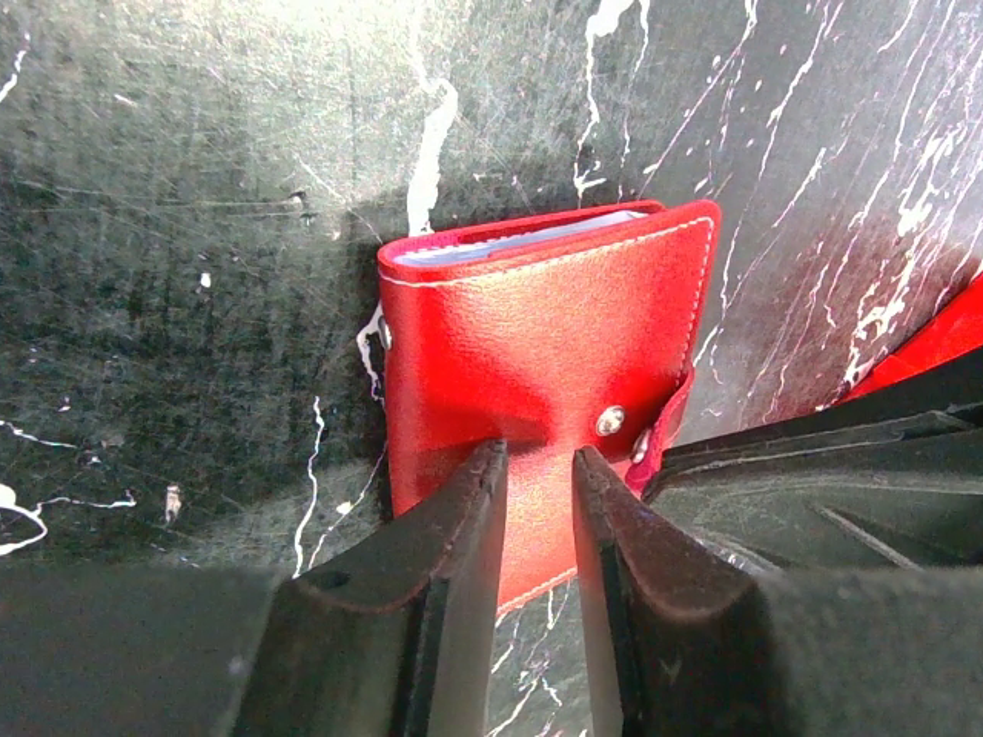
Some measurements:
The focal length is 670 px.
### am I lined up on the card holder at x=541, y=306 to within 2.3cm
Nope

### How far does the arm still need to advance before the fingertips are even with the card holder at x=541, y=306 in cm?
~1.0cm

